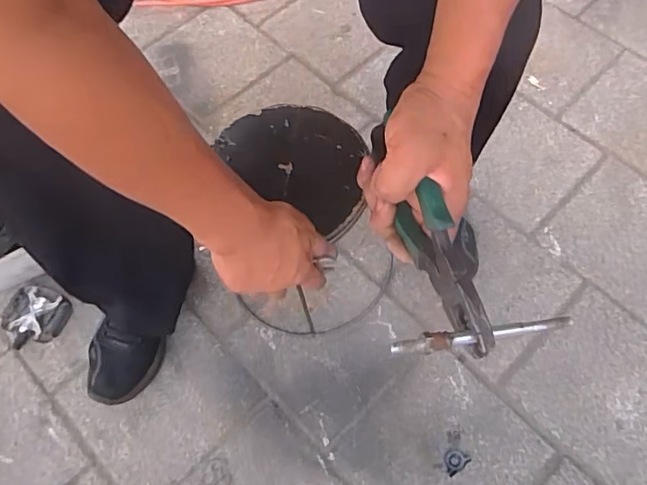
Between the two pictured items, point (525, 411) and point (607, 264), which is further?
point (607, 264)

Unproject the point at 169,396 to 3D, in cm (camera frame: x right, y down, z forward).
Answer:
(-24.1, 24.5, 81.0)

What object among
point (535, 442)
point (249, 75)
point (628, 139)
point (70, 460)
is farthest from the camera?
point (249, 75)

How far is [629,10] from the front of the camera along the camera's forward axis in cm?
103.1

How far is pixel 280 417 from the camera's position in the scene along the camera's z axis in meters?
0.776

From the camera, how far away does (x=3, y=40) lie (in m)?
0.261

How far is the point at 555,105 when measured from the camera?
95.6 cm

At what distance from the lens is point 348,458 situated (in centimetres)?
73.2

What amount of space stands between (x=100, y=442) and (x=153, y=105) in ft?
2.093

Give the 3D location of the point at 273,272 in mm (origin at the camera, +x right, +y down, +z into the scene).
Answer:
(-49, 30, 504)

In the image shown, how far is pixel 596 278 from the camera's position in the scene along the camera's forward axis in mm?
802

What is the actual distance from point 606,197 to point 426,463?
566mm

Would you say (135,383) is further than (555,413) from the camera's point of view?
Yes

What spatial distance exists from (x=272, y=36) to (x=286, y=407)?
79.0cm

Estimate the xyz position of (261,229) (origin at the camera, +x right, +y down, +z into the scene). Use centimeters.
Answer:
(-5.5, -1.2, 46.0)

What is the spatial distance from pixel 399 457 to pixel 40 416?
564 millimetres

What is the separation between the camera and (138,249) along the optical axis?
70.9 cm

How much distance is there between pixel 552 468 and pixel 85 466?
0.695 m

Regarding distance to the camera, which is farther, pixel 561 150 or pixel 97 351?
pixel 561 150

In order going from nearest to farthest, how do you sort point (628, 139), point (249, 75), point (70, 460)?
1. point (70, 460)
2. point (628, 139)
3. point (249, 75)

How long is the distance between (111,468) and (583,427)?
71.1 centimetres

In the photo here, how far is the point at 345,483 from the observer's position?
2.361ft

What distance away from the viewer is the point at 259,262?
0.490 m
